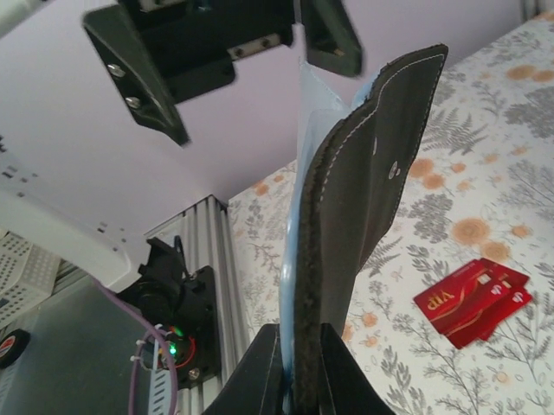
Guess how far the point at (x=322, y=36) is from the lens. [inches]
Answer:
The depth is 8.2 in.
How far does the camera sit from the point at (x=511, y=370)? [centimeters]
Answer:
Its depth is about 32.5 cm.
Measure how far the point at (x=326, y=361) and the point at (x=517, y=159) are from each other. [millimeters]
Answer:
Just about 516 mm.
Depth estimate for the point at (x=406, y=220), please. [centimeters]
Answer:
Maybe 50.1 cm.
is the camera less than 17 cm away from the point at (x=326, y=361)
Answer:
Yes
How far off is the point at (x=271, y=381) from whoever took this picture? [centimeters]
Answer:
Close to 6.6 cm.
